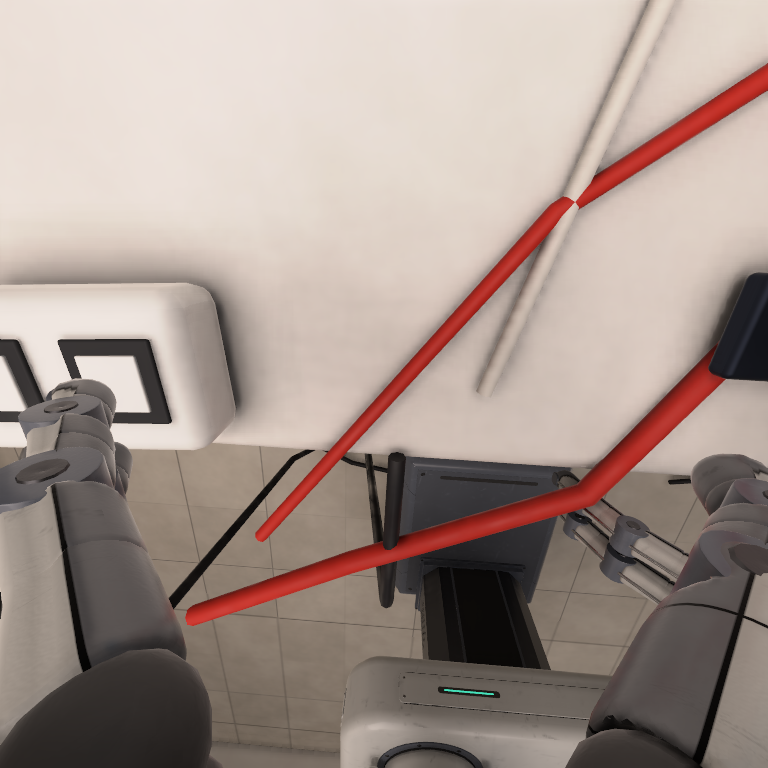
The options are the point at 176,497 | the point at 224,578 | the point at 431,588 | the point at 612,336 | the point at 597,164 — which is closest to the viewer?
the point at 597,164

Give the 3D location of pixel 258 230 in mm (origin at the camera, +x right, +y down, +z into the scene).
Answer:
(-68, -83, 181)

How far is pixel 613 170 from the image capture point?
0.513ft

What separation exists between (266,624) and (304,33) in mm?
1890

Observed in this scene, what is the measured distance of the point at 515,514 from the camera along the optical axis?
0.758 ft

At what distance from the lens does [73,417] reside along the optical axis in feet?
0.270

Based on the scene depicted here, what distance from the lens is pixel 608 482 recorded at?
0.215 metres

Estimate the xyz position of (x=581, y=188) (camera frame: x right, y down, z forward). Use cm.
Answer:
(9.4, -9.3, 15.9)

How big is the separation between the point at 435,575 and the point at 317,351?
36.14 inches

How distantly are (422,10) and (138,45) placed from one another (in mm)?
130

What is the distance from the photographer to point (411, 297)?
0.623 ft

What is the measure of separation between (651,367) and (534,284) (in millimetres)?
93

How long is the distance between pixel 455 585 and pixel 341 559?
772 millimetres

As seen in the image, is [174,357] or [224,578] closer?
[174,357]

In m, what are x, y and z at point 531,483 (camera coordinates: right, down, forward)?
(0.370, 0.249, 0.838)

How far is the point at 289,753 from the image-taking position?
1864 millimetres

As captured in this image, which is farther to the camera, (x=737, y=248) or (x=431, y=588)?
(x=431, y=588)

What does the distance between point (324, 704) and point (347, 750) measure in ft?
5.568

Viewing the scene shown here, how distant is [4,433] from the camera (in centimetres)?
18.3

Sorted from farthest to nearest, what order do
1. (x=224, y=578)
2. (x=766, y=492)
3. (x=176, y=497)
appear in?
(x=224, y=578) > (x=176, y=497) > (x=766, y=492)

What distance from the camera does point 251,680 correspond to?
5.449 ft

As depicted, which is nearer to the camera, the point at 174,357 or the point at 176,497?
the point at 174,357

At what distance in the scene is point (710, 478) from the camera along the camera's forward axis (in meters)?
0.098
